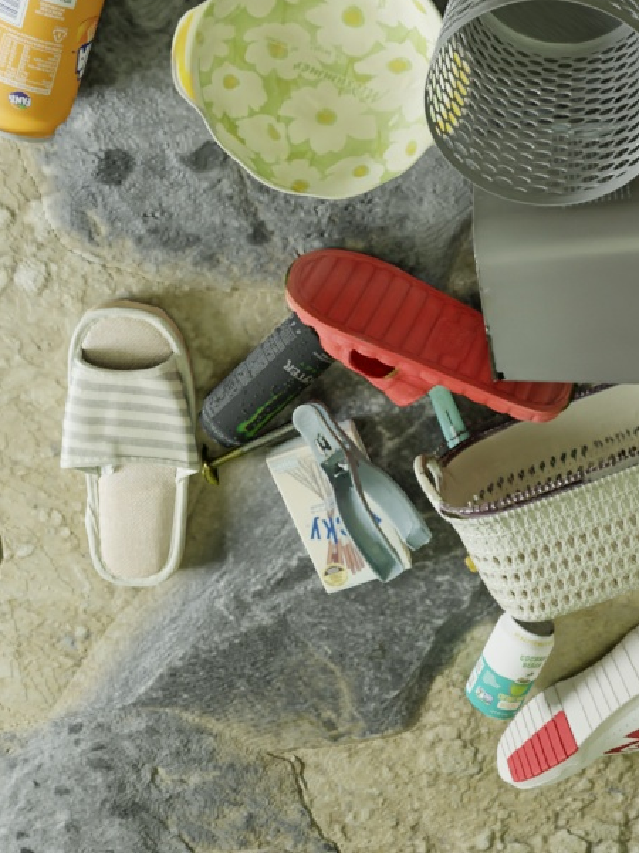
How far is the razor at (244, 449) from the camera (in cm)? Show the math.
Edges: (204, 477), (291, 423)
Physical size across the view: about 8.8 cm
Apparent size = sqrt((291 - 204)^2 + (477 - 423)^2) = 102 px
Focal length: about 1300 px
Distance = focal length * physical size / apparent size = 1300 * 8.8 / 102 = 112.2 cm
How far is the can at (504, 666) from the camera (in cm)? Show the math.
Edges: (535, 622), (487, 716)
Physical size across the view: about 9.8 cm
Apparent size = sqrt((535 - 487)^2 + (716 - 622)^2) = 106 px
Distance = focal length * physical size / apparent size = 1300 * 9.8 / 106 = 120.2 cm
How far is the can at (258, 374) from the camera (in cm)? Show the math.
Edges: (209, 438), (316, 333)
Physical size across the view: about 12.4 cm
Apparent size = sqrt((316 - 209)^2 + (438 - 333)^2) = 150 px
Distance = focal length * physical size / apparent size = 1300 * 12.4 / 150 = 107.5 cm
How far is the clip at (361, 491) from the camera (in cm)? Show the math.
Edges: (299, 405), (407, 568)
Physical size across the view: about 16.5 cm
Apparent size = sqrt((407 - 299)^2 + (568 - 405)^2) = 196 px
Distance = focal length * physical size / apparent size = 1300 * 16.5 / 196 = 109.4 cm
